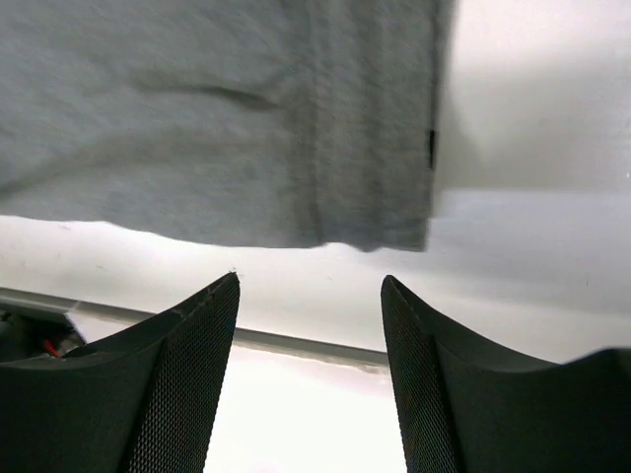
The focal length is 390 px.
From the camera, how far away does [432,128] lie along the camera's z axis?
6.43 inches

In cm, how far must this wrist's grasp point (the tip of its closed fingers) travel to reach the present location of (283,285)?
10.5

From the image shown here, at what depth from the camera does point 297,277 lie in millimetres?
243

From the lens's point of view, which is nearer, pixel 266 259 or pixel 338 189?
pixel 338 189

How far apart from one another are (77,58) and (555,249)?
26.6 centimetres

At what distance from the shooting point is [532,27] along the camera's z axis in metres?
0.133

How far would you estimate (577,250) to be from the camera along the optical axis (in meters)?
0.169

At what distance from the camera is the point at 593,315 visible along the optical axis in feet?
0.602

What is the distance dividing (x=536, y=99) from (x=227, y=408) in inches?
13.78

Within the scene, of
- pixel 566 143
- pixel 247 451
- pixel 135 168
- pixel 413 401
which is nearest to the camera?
pixel 413 401

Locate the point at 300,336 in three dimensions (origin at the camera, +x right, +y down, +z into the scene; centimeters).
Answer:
(-1.7, 7.3, 27.4)

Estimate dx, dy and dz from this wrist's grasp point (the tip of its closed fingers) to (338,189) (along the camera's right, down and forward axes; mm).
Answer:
(13, -40, 38)

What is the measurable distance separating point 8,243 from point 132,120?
24.3cm

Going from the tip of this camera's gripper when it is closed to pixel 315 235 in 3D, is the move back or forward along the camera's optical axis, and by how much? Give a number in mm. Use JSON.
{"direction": "forward", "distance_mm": 64}

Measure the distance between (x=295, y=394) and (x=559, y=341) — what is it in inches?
7.62

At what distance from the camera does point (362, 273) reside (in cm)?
22.1

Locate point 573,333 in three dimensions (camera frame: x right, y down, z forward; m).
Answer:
(0.125, 0.050, 0.192)

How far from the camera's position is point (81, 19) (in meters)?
0.198

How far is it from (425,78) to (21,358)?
47.5cm

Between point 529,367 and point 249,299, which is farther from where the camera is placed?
point 249,299

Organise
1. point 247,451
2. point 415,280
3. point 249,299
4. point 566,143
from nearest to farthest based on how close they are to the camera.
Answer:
point 566,143 → point 415,280 → point 249,299 → point 247,451

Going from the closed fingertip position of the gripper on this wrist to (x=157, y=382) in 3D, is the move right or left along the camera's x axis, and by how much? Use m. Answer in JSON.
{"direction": "left", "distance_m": 0.028}

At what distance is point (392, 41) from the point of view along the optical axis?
0.498 ft

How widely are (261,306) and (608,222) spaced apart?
0.205 m

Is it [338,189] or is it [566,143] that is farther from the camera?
[338,189]

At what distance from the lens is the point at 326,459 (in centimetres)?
34.5

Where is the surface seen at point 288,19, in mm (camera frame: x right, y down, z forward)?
(-15, -90, 161)
